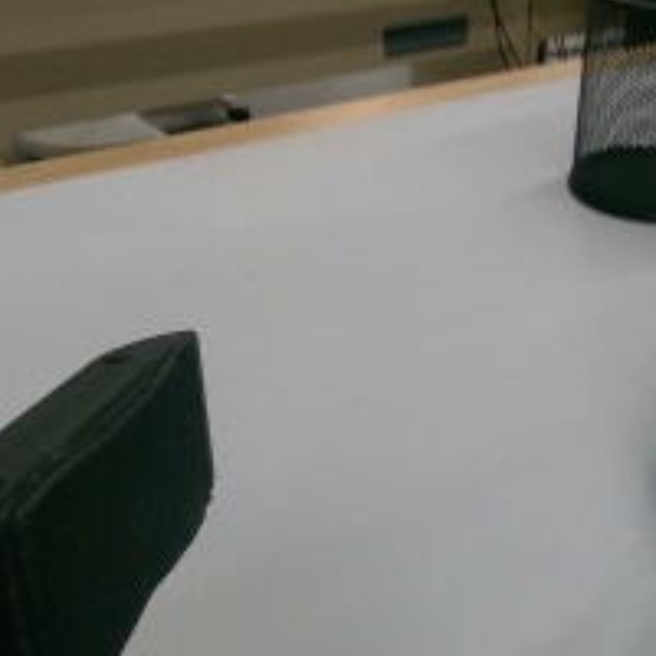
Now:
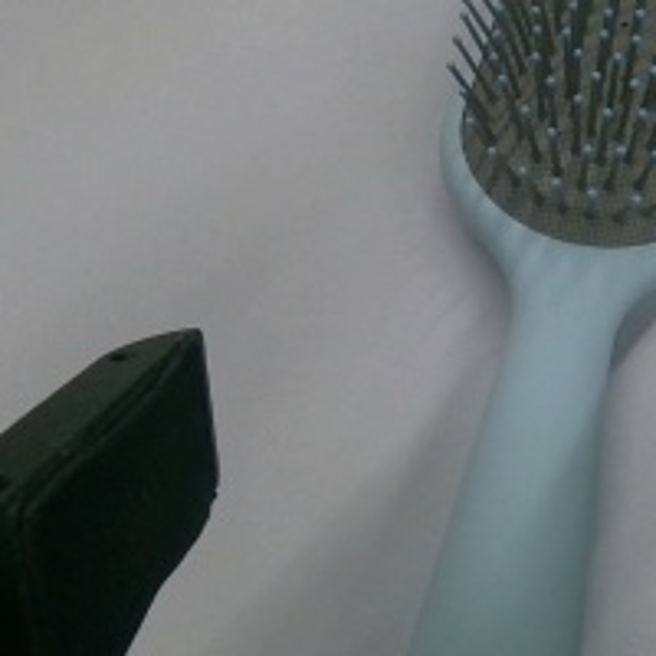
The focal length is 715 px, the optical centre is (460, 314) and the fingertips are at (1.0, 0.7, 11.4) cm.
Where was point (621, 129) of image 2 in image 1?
out of view
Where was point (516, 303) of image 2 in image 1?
out of view
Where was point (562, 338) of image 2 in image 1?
out of view
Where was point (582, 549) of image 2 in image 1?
out of view
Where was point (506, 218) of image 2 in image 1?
out of view
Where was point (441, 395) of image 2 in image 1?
[640, 632]
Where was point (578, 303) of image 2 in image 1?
out of view
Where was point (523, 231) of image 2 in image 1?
out of view
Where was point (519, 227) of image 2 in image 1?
out of view
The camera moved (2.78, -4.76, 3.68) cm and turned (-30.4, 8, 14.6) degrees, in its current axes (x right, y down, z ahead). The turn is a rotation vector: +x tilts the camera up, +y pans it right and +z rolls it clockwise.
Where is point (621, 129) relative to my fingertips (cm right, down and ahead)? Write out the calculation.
Same point in image 1: out of view, so can't triangulate
Estimated depth ≈ 14.4 cm
Right of the camera = (x - centre x) × depth / focal length = (621 - 460) × 14.4 / 715 = 3.2 cm
Down from the camera = (y - centre y) × depth / focal length = (129 - 314) × 14.4 / 715 = -3.7 cm
From the fingertips = (right, down, depth) - fingertips = (3.2, -3.7, 14.4) - (1.0, 0.7, 11.4) = (2.2, -4.4, 3.0) cm
Between the fingers? no
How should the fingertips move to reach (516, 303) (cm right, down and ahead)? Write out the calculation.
Same point in image 1: out of view, so can't triangulate
Estimated depth ≈ 14.5 cm
Right of the camera = (x - centre x) × depth / focal length = (516 - 460) × 14.5 / 715 = 1.1 cm
Down from the camera = (y - centre y) × depth / focal length = (303 - 314) × 14.5 / 715 = -0.2 cm
From the fingertips = (right, down, depth) - fingertips = (1.1, -0.2, 14.5) - (1.0, 0.7, 11.4) = (0.1, -0.9, 3.1) cm
Between the fingers? no
